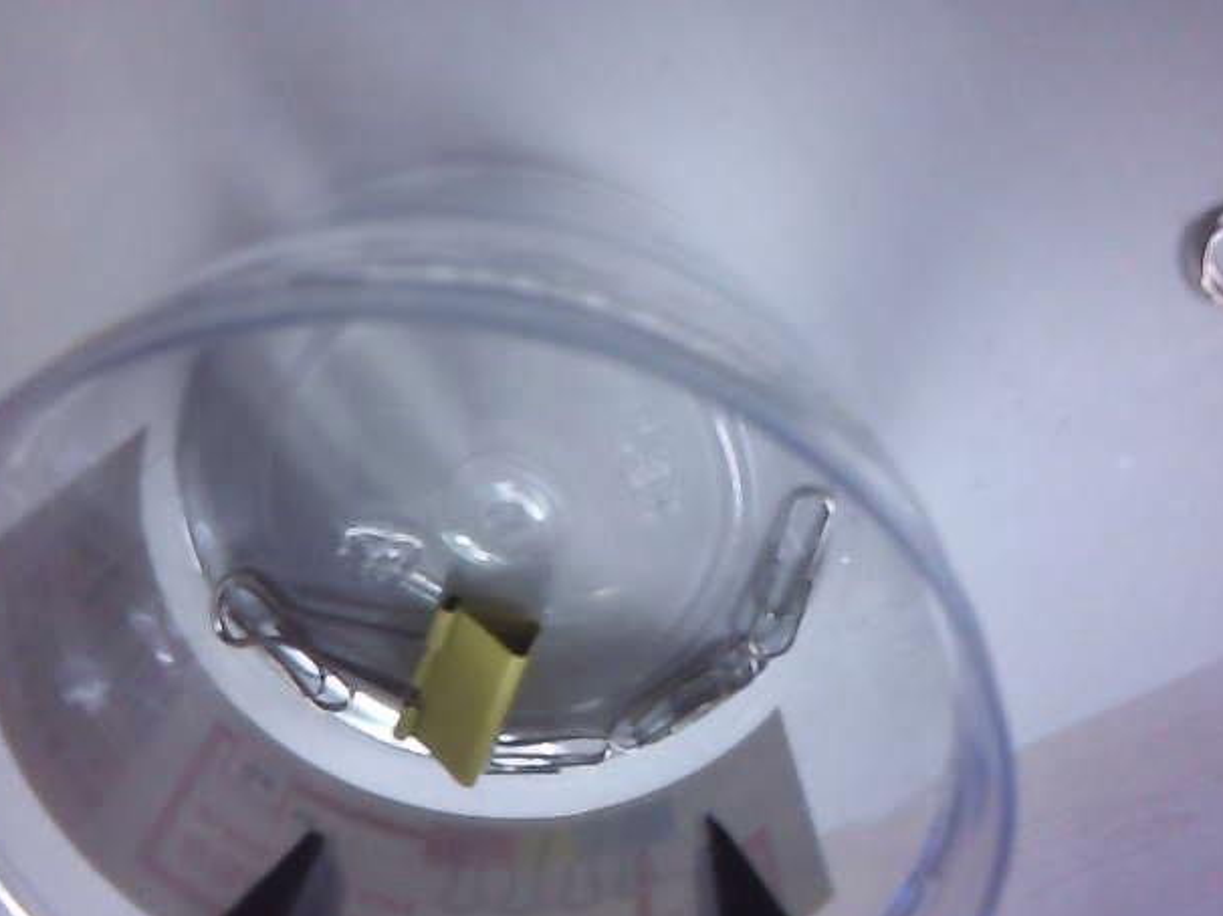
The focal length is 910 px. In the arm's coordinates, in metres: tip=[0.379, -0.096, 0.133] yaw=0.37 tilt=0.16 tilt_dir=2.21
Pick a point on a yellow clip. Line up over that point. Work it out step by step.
Yellow clip: at (469, 674)
Where the gripper would land: (561, 616)
Offset right in the image ~ -0.013 m
Offset up in the image ~ -0.007 m
Image right, in the arm's axes = (cos(yaw), sin(yaw)) = (cos(0.37), sin(0.37)) = (0.932, 0.362)
Image up, in the arm's axes = (-sin(yaw), cos(yaw)) = (-0.362, 0.932)
Move = offset right * image right + offset up * image up = -0.013 * (0.932, 0.362) + (-0.007) * (-0.362, 0.932) = (-0.010, -0.011) m
Target = tip + move = (0.379, -0.096) + (-0.010, -0.011) = (0.369, -0.107) m
Distance to move = sqrt((-0.010)**2 + (-0.011)**2) = 0.015 m
Lined up already (within 0.02 m)? 0.015 < 0.02, so yes
